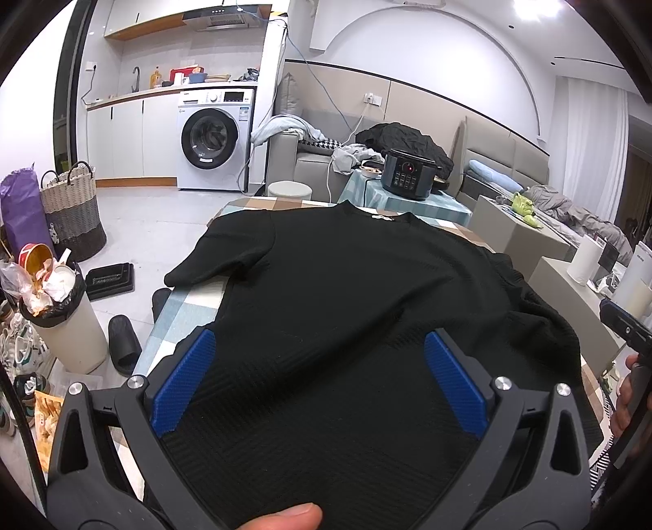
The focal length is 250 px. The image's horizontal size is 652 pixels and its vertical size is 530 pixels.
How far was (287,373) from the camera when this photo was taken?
23.2 centimetres

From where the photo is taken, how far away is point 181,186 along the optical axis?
2.030 meters

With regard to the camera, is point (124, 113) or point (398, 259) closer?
point (398, 259)

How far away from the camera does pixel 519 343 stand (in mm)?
309

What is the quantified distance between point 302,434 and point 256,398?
57mm

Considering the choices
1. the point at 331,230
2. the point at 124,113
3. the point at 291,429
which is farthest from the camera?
the point at 124,113

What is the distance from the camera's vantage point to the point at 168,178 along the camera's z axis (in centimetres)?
206.3

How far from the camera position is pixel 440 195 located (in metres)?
1.638

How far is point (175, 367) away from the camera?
76 mm

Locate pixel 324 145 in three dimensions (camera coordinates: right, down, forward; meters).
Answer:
(0.051, -0.897, 1.960)

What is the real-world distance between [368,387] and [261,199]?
59.9cm

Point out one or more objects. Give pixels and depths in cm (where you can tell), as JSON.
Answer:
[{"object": "checked table", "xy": [183, 310], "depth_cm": 31.4}, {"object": "full waste bin", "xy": [61, 322]}, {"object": "woven basket", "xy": [69, 216]}, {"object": "black short-sleeved T-shirt", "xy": [351, 285], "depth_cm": 39.5}]

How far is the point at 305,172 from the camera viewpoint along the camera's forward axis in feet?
6.041

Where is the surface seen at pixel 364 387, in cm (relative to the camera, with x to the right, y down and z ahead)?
(5.3, 15.0, 25.1)

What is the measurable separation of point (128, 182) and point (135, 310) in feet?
6.420

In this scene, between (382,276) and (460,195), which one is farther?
(460,195)

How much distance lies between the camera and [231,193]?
2.143m

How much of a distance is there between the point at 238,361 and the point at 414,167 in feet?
4.280
